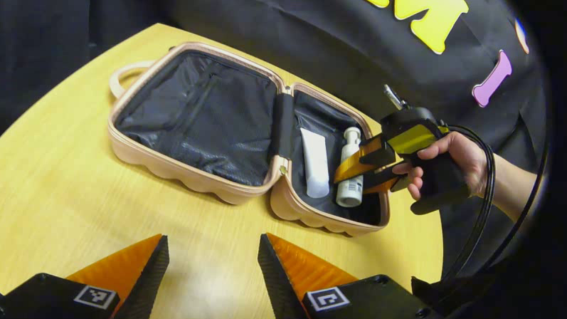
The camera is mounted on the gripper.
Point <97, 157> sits 206 millimetres from the camera.
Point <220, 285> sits 216 millimetres from the camera.
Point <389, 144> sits 286 millimetres from the camera.
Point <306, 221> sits 310 millimetres from the camera.
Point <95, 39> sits 391 millimetres from the camera.
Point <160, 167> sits 221 millimetres from the camera.
